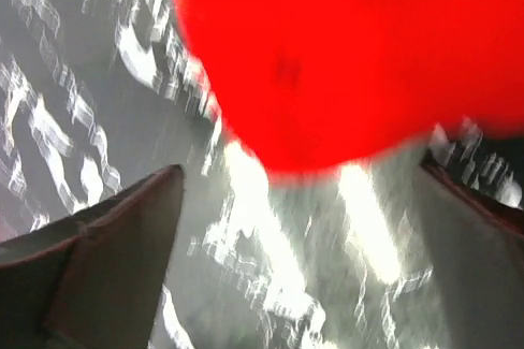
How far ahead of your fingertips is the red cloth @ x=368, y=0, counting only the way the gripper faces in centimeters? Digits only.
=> 3.6
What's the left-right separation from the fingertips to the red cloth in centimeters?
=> 2.3 to the right
